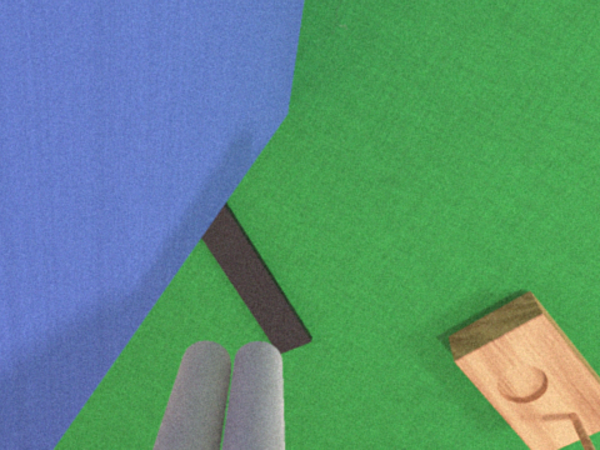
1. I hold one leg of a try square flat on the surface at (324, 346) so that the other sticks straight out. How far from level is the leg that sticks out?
90 degrees
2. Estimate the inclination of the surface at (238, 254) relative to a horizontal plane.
0 degrees
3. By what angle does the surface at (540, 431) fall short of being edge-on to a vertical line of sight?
90 degrees
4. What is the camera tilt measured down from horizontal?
66 degrees
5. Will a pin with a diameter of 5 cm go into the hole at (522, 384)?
Nope
